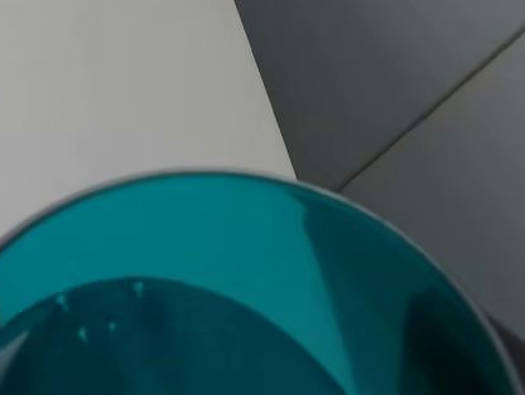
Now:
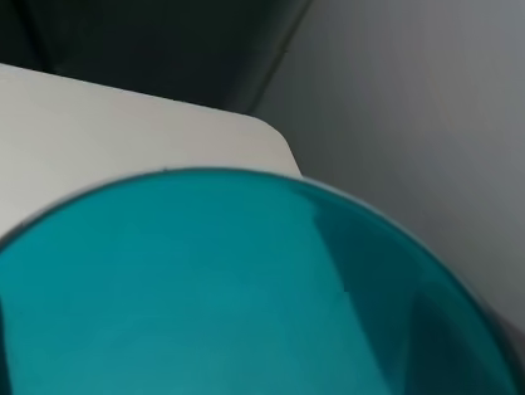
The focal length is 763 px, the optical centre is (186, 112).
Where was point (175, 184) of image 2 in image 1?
moved
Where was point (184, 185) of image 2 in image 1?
moved
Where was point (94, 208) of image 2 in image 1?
moved
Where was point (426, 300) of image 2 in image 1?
on the gripper
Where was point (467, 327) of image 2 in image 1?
on the gripper
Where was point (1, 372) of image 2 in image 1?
on the gripper
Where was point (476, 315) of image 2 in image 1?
on the gripper
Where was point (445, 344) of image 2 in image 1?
on the gripper
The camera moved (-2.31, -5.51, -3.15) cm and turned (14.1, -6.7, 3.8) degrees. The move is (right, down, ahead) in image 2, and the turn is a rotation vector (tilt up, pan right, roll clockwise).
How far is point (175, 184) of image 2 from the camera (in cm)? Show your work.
In image 1: it moved, so can't triangulate
Depth by eye: about 11.8 cm
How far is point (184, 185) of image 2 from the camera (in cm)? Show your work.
In image 1: it moved, so can't triangulate
Depth by eye: about 11.8 cm
